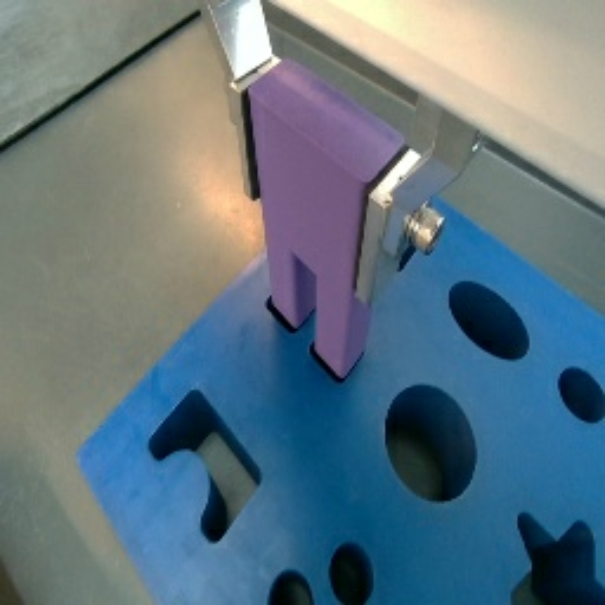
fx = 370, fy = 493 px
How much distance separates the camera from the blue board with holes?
186 millimetres
